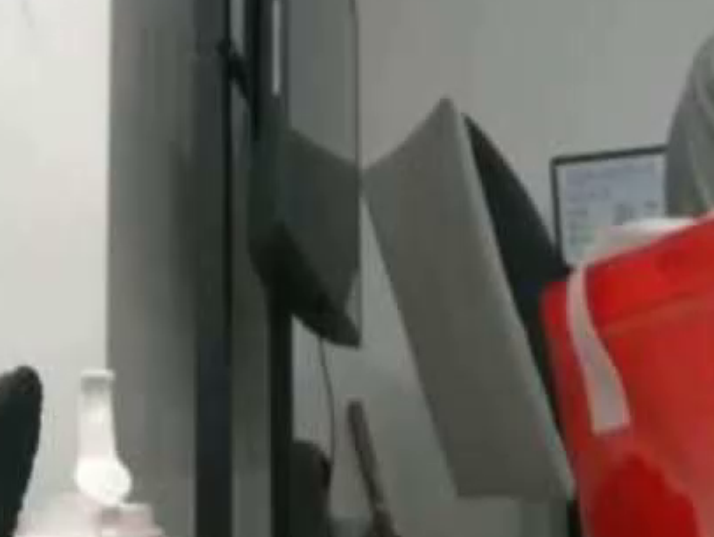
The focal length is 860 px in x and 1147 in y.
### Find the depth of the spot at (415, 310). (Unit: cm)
216.3 centimetres

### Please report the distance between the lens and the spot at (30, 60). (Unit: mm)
1034 millimetres

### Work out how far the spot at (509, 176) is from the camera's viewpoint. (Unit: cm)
195.2 centimetres

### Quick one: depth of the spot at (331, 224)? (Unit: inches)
53.4 inches

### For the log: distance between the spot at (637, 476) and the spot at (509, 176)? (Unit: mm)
1568 millimetres

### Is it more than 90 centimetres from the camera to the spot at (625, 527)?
no

